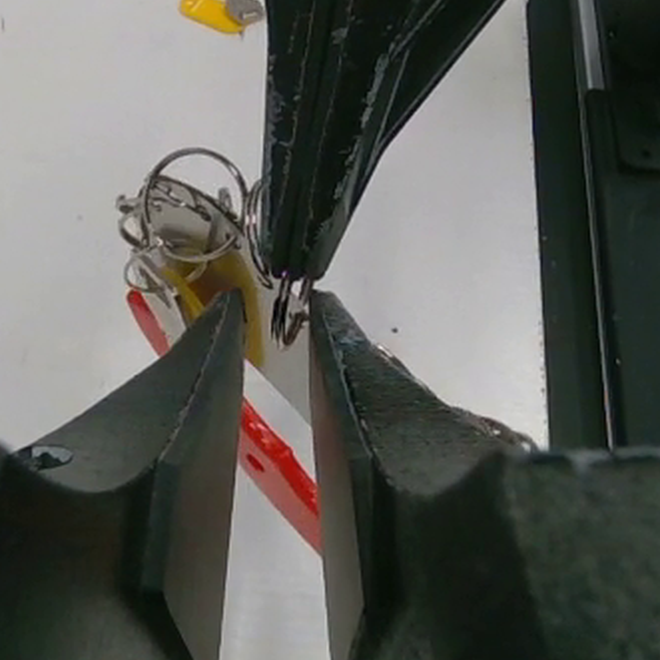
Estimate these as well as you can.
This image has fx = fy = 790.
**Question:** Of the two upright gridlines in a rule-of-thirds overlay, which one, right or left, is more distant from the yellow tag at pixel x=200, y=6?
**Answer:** Right.

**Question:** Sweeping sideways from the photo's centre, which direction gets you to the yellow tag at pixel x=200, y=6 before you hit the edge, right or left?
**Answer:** Left.

